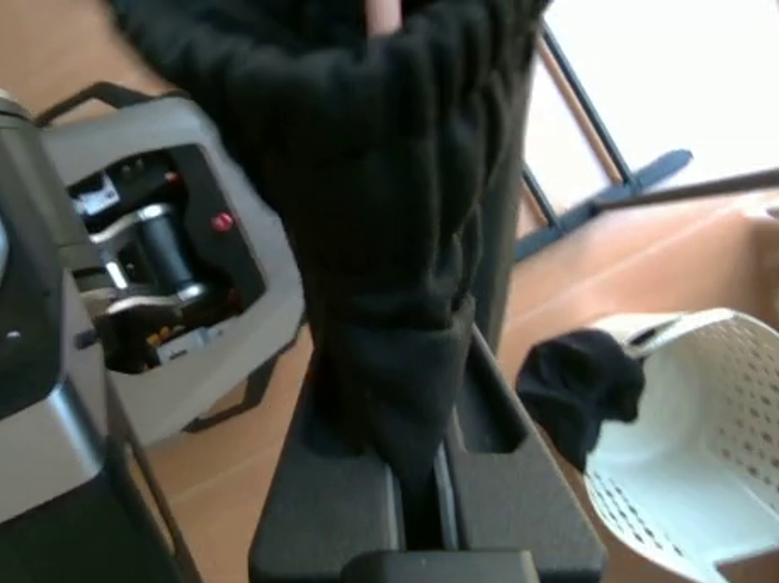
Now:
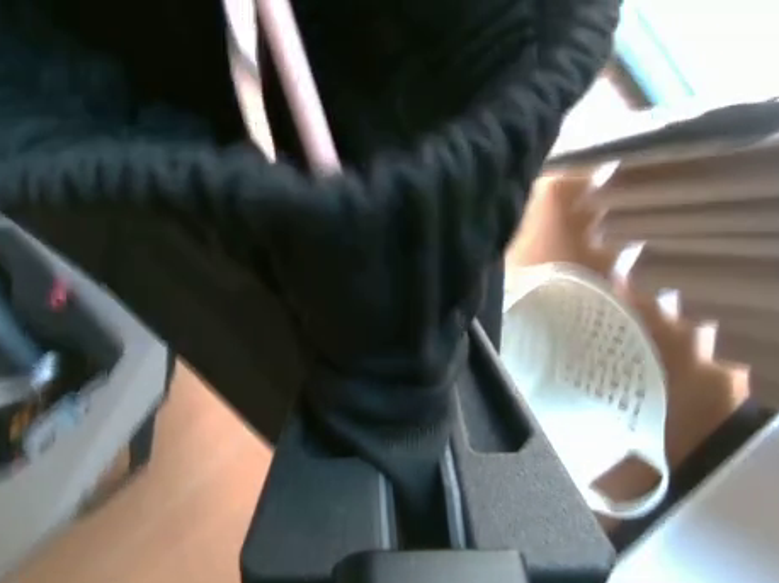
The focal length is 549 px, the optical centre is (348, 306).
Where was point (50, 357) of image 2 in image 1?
[198, 280]
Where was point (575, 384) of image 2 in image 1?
[724, 454]
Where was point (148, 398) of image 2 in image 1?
[277, 338]
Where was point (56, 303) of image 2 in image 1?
[221, 227]
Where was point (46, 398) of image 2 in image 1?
[185, 315]
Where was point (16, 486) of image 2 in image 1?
[144, 382]
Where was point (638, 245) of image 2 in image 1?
out of view
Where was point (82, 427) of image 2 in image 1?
[211, 346]
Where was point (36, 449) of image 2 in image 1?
[168, 355]
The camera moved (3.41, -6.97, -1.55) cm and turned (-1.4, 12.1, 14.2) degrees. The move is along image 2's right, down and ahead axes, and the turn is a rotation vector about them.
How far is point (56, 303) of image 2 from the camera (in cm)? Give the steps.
Match in image 1: (221, 227)
Lens distortion: small
With the camera's turn undone = (221, 227) rotated by (1.4, -12.1, -14.2) degrees = (72, 258)
Disparity in y = 258 - 303 = -45 px
Pixels from centre = 258 - 306 = -48 px
Depth = (focal length × move down - pixels from centre × move ahead) / disparity = (549 × (-6.97) - (-48) × (-1.55)) / (-45) = (-3826.53 - 74.4) / (-45) = -3900.93 / (-45) = 86.7 cm
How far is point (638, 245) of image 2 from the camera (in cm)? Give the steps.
Match in image 1: out of view, so can't triangulate
Depth by eye ≈ 125.2 cm
